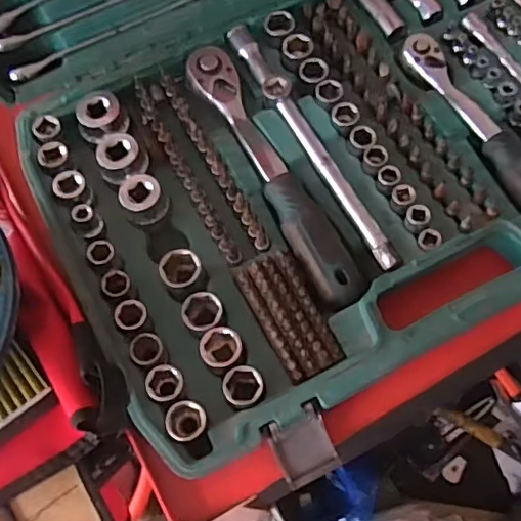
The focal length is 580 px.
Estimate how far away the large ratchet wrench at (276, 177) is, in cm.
45.1
